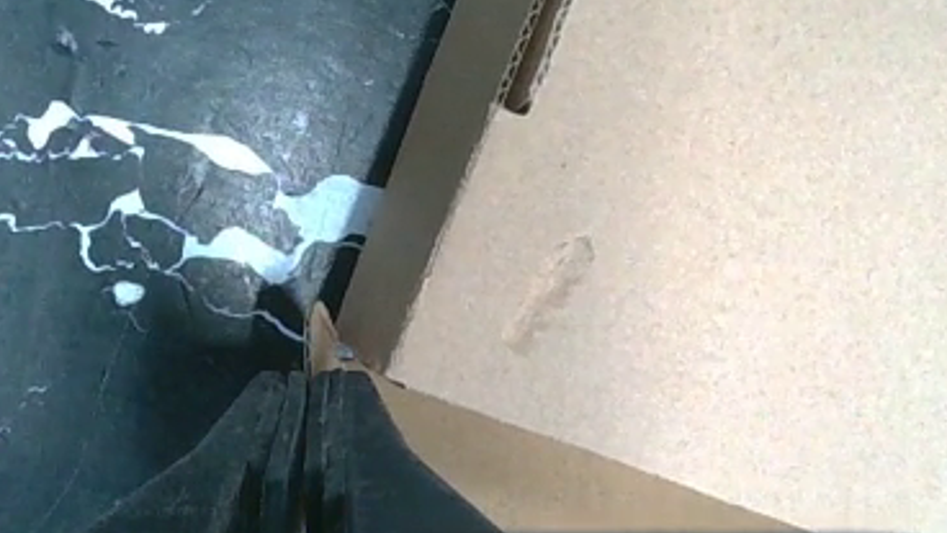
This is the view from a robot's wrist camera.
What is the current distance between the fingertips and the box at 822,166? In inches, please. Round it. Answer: 3
